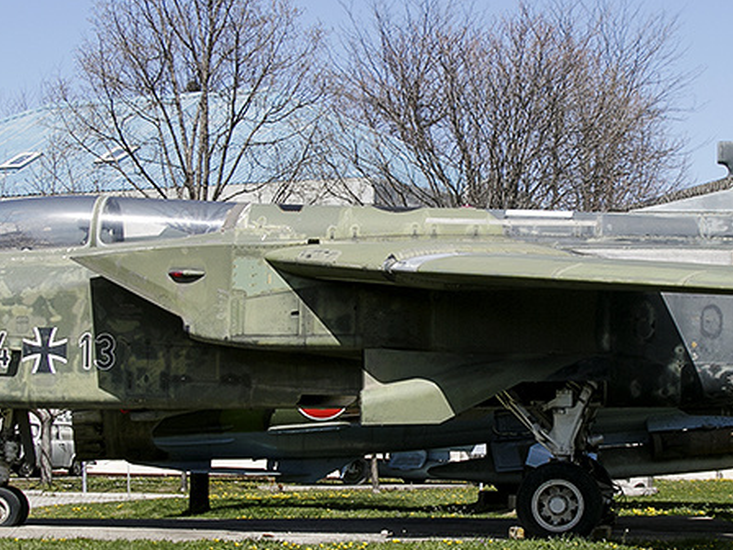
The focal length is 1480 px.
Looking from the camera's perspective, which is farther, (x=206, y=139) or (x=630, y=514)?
(x=206, y=139)

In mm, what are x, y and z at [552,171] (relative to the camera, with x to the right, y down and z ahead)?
(4068, -2269, 32379)

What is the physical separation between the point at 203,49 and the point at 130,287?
17.6 meters

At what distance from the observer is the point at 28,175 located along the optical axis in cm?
4167

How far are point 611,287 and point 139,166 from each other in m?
20.7

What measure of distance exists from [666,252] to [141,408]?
18.5ft

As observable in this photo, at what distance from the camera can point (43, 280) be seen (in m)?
15.5

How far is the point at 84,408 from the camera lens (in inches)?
620

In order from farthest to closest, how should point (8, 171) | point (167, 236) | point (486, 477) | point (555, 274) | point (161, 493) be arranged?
1. point (8, 171)
2. point (161, 493)
3. point (486, 477)
4. point (167, 236)
5. point (555, 274)

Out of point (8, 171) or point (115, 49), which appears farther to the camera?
point (8, 171)

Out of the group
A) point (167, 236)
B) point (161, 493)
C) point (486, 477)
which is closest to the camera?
point (167, 236)

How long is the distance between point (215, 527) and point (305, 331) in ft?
13.2

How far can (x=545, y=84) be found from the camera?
32.5 m

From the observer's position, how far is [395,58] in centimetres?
3319

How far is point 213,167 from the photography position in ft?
112

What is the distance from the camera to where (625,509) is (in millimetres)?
21413

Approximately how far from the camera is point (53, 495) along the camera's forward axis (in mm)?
27744

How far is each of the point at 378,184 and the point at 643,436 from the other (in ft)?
47.4

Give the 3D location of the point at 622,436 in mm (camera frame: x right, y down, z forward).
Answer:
(3289, 2070, 18846)

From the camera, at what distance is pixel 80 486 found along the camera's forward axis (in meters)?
30.7

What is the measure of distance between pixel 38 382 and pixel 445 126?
733 inches

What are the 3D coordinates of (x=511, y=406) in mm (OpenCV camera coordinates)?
(1463, 1330, 14884)

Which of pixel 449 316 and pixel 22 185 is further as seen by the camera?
pixel 22 185
